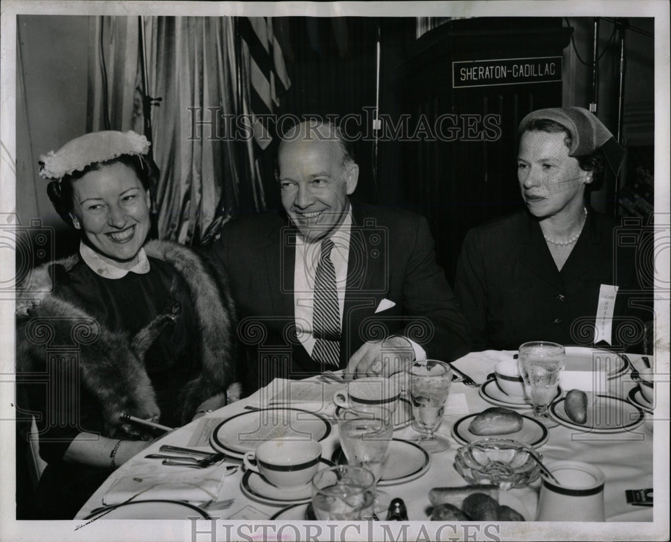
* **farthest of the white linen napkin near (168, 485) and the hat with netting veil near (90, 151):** the hat with netting veil
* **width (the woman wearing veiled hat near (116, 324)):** 38cm
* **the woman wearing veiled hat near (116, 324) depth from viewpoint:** 167cm
